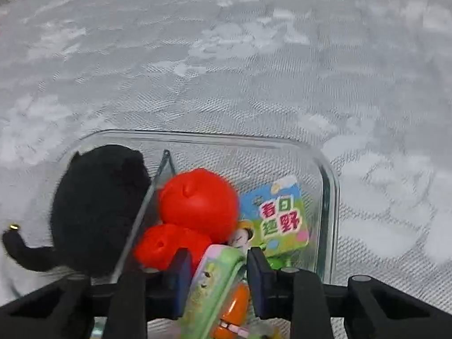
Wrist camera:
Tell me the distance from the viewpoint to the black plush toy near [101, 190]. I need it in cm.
19.0 centimeters

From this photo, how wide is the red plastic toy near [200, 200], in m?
0.049 meters

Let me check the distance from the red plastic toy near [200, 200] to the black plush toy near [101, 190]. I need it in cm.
5.9 centimeters

